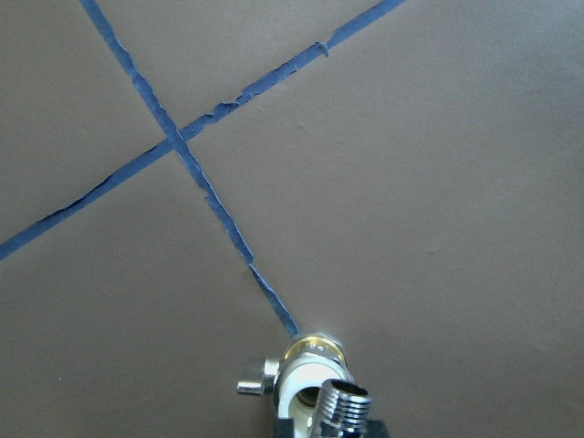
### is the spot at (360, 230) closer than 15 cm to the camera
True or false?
False.

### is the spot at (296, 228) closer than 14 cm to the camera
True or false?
False.

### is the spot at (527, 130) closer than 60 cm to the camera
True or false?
True.

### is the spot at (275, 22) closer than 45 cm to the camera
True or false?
True.

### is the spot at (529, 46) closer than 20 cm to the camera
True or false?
False.

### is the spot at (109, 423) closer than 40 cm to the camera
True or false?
True.

